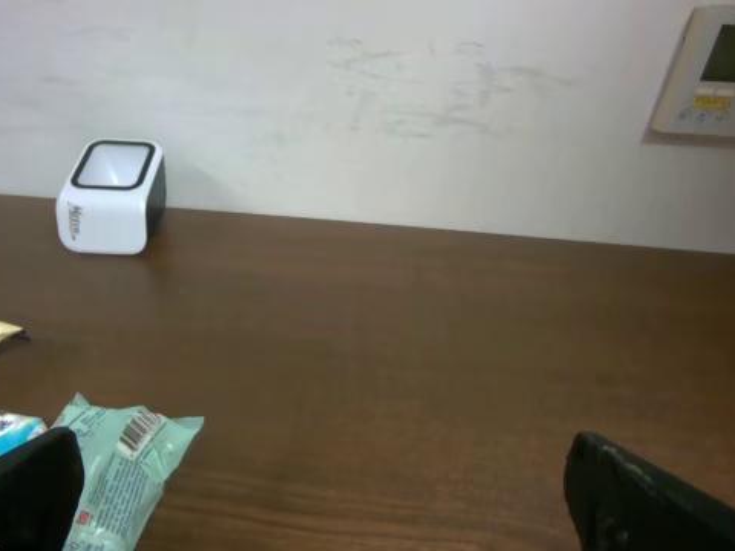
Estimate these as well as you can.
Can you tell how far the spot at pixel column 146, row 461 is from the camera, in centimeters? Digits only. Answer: 25.1
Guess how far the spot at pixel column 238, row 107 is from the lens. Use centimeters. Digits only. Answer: 56.6
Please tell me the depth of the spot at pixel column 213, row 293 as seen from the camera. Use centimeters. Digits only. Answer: 46.0
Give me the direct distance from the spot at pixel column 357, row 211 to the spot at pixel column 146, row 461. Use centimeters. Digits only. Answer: 43.6
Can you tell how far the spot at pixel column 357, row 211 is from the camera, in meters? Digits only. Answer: 0.635
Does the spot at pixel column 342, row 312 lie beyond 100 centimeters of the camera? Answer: no
